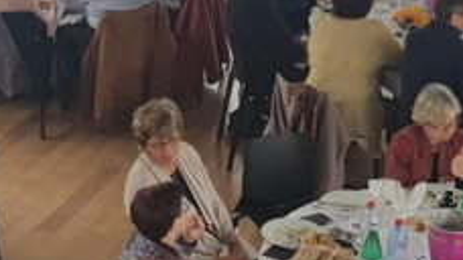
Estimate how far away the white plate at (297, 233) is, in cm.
556.2
